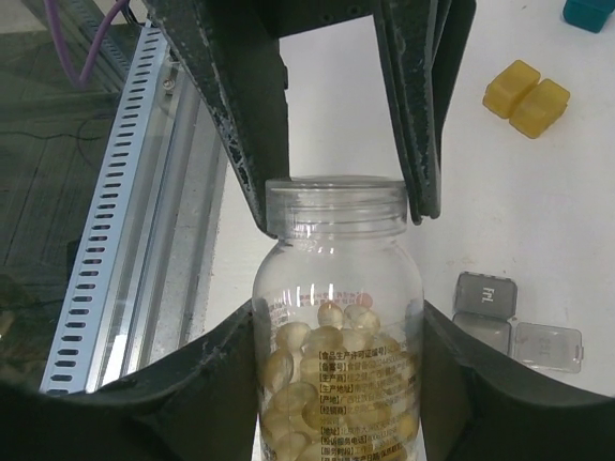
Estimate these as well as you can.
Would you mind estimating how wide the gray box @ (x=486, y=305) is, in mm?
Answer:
Around 27 mm.
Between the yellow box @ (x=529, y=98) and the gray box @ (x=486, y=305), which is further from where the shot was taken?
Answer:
The yellow box.
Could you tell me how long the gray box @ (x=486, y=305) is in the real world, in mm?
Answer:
Around 39 mm.
